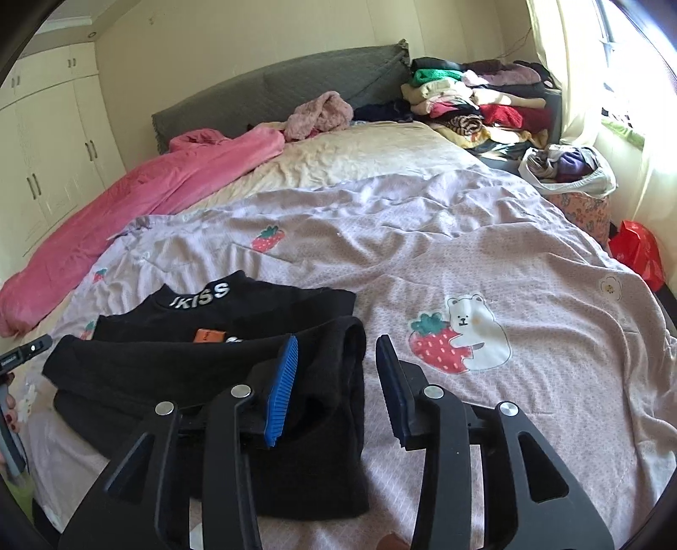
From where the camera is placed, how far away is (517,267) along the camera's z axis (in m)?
0.248

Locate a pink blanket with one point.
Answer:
(148,199)

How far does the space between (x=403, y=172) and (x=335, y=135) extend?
0.786m

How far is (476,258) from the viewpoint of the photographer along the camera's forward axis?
0.890 ft

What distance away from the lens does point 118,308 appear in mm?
334

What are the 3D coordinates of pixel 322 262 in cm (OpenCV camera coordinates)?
(-1.8, -1.9, 32.7)

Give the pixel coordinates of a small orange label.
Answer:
(208, 336)

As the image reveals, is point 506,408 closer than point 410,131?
Yes

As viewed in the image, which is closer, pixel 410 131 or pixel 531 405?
pixel 531 405

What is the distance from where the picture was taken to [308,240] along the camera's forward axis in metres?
0.356

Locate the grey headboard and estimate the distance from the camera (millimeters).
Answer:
(275, 89), 1511 millimeters

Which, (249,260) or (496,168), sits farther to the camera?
(496,168)

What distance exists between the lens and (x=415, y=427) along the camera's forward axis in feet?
0.202

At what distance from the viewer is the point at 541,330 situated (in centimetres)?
18.1

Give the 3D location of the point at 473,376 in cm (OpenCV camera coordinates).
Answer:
(10.7, 7.8, 17.3)

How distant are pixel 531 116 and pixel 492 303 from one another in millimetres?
1556

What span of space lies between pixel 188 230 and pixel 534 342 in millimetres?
621

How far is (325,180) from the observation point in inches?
25.02

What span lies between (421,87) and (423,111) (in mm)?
158

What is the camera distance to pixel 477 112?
1077 millimetres
